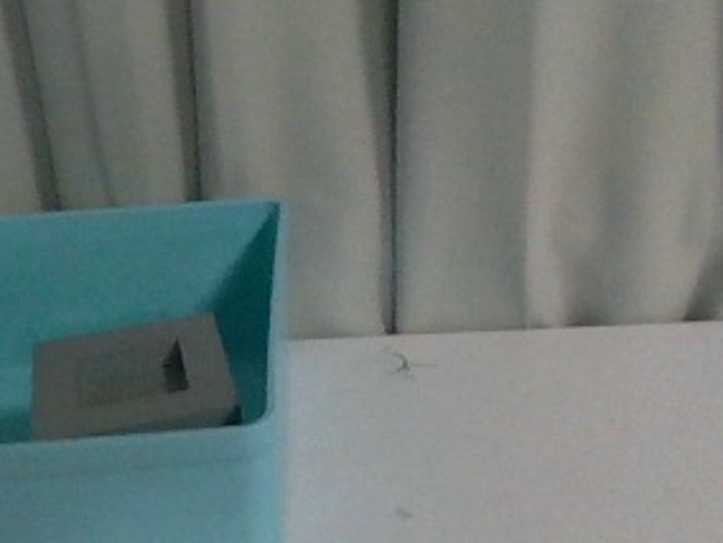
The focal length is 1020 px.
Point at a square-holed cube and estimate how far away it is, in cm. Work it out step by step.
Position in the image: (136, 378)
Opposite edges: (35, 383), (228, 368)
Apparent span = √((228 − 35)² + (383 − 368)²) = 194 px
Real span ≈ 9.0 cm
Distance = focal length × real span / apparent span = 1020 × 9.0 / 194 = 47.3 cm
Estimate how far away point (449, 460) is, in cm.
54.9
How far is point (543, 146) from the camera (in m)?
0.584
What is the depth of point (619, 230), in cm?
63.0
